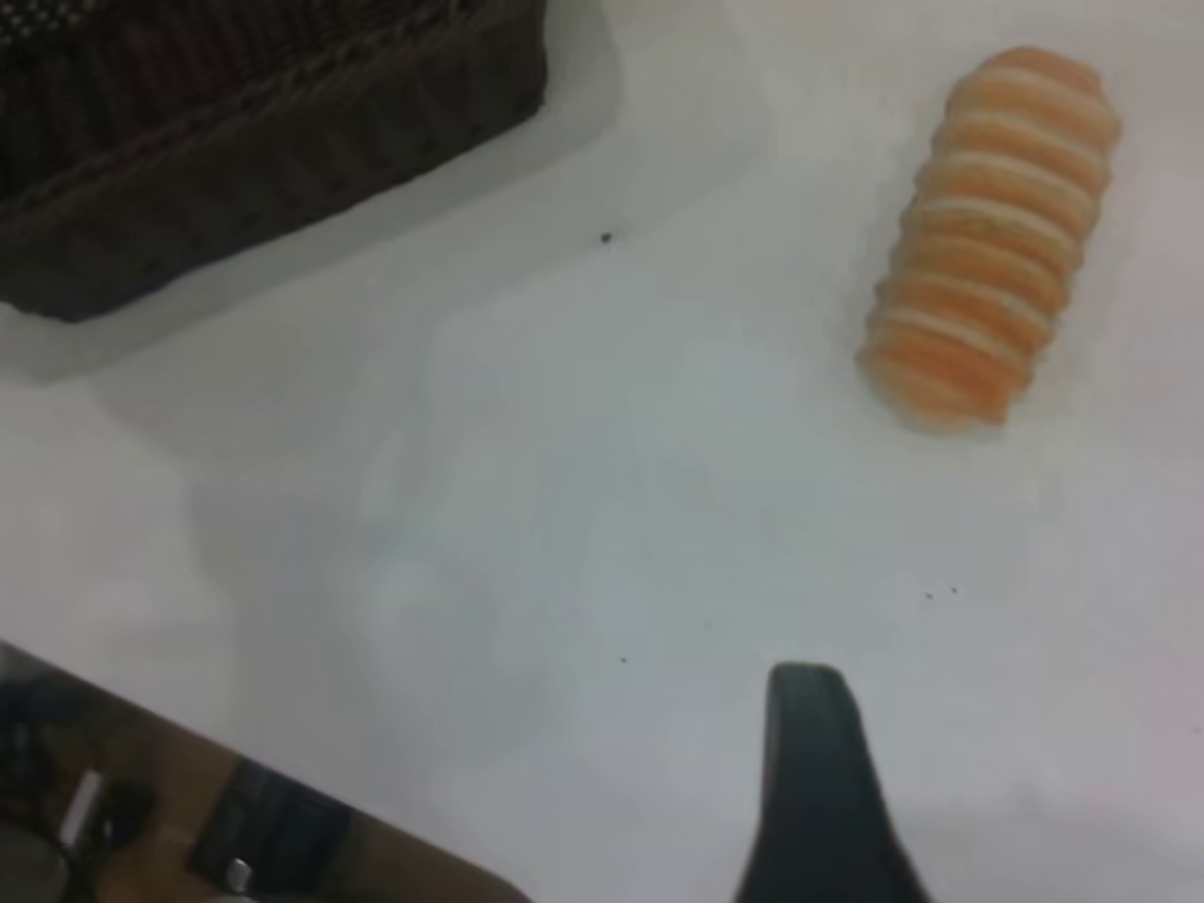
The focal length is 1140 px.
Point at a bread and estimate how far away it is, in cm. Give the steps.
Pixel: (986, 237)
Edges: (926, 423), (1059, 55)
Apparent size = √((1059 − 926)² + (423 − 55)²) = 391 px
Real size ≈ 14.5 cm
Distance = focal length × real size / apparent size = 1140 × 14.5 / 391 = 42.3 cm
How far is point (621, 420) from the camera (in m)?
0.446
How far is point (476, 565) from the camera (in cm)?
43.8
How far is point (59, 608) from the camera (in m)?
0.465
